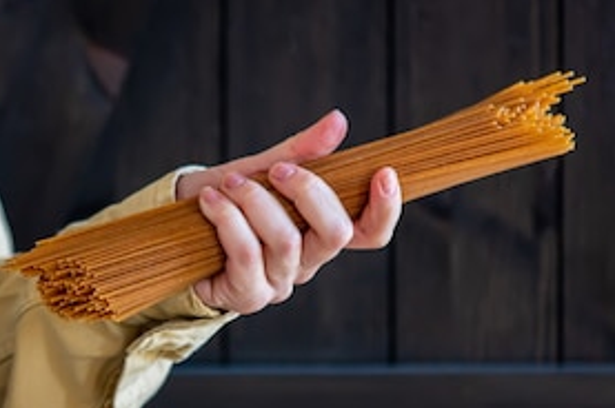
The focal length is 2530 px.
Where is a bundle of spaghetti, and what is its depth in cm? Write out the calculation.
Pixel: (196, 249)
Edges: (41, 289), (582, 80)
Apparent size = √((582 − 41)² + (289 − 80)²) = 580 px
True size ≈ 24.4 cm
Depth = focal length × true size ÷ apparent size = 2530 × 24.4 ÷ 580 = 106.4 cm
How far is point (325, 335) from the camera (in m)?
1.535
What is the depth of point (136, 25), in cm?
147.8
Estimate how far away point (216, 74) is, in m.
1.523
